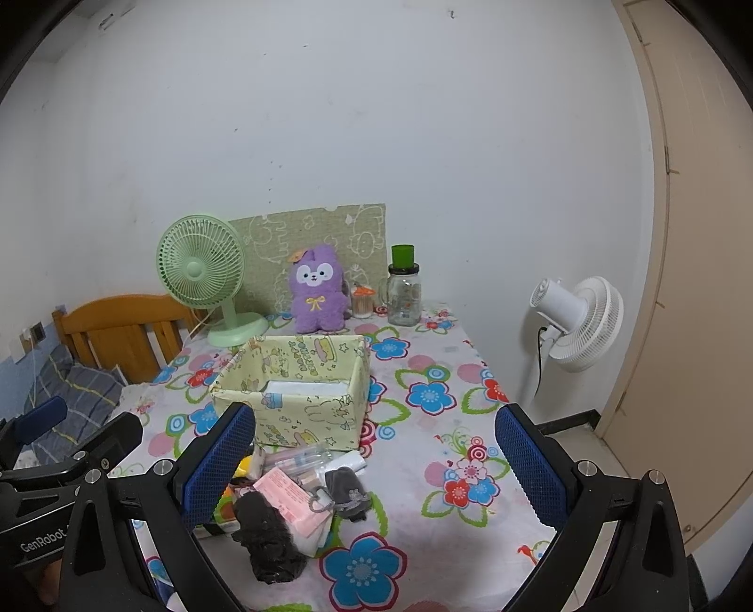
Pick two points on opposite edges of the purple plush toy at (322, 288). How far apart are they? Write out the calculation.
Real size ≈ 12.9 cm
Edges: (290, 291), (342, 287)
Size in pixels = √((342 - 290)² + (291 - 287)²) = 52 px
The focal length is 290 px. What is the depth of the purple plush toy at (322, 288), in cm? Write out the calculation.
Distance = focal length · real size / size in pixels = 290 · 12.9 / 52 = 71.9 cm
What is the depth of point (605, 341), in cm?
54.9
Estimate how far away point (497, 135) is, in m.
0.622
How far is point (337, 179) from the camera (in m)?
0.669
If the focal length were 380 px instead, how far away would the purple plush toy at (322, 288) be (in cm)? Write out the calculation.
Distance = focal length · real size / size in pixels = 380 · 12.9 / 52 = 94.3 cm
